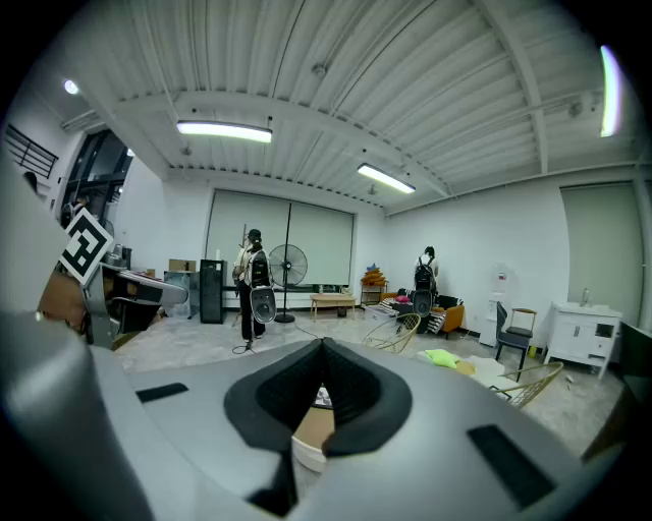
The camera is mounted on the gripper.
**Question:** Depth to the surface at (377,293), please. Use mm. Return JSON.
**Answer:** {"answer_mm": 3965}

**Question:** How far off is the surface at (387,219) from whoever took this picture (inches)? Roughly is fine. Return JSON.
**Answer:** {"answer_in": 158}

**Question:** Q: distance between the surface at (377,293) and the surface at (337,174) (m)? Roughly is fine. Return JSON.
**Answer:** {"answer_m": 3.02}

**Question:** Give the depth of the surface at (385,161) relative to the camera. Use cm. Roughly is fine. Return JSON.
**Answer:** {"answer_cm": 206}

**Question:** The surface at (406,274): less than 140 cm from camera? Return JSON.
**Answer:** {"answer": false}

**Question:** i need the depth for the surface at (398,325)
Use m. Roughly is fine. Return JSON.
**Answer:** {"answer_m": 2.65}

